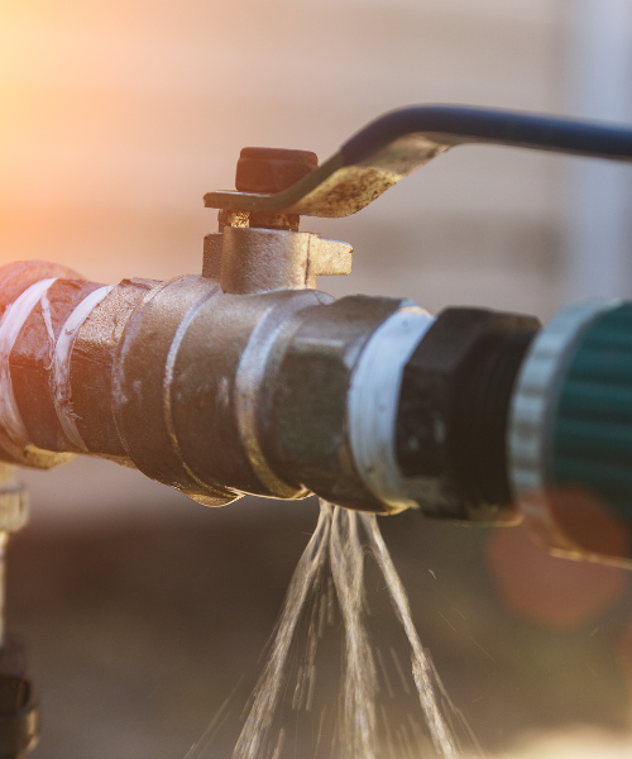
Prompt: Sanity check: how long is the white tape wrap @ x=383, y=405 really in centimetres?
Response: 3 centimetres

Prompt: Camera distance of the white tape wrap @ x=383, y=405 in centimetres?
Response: 18 centimetres

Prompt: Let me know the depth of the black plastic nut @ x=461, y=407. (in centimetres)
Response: 18 centimetres

